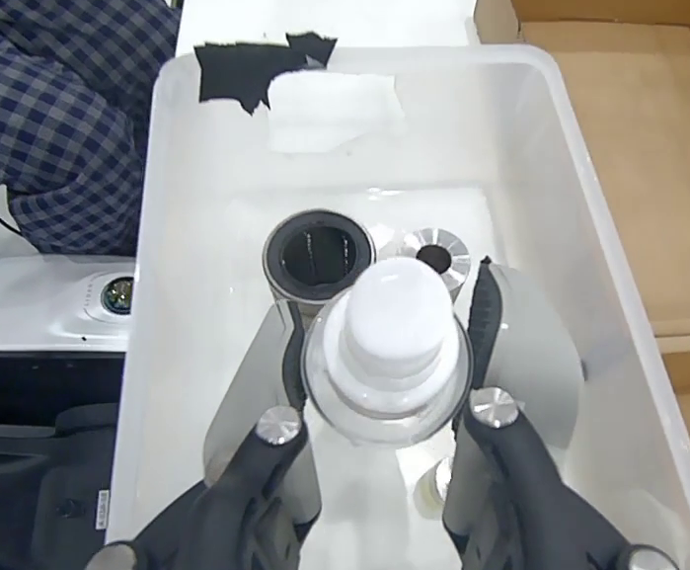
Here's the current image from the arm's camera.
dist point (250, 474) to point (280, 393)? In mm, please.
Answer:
roughly 23 mm
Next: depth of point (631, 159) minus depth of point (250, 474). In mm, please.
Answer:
roughly 243 mm
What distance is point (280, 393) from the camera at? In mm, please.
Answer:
roughly 102 mm
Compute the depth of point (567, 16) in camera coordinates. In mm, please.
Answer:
roughly 388 mm
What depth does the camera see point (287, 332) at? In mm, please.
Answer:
roughly 116 mm
